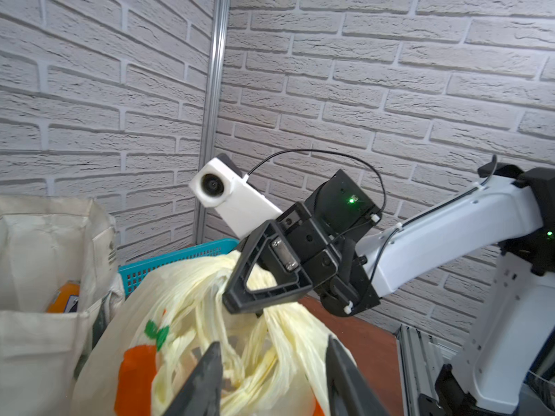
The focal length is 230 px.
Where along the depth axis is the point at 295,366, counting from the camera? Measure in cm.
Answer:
15.3 centimeters.
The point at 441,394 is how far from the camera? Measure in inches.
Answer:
14.3 inches.
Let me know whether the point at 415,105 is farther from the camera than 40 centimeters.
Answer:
Yes.
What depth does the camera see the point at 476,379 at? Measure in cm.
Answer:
31.6 centimeters.
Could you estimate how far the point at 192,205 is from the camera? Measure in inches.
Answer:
33.3 inches.
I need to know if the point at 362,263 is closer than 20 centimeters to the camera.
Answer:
No.
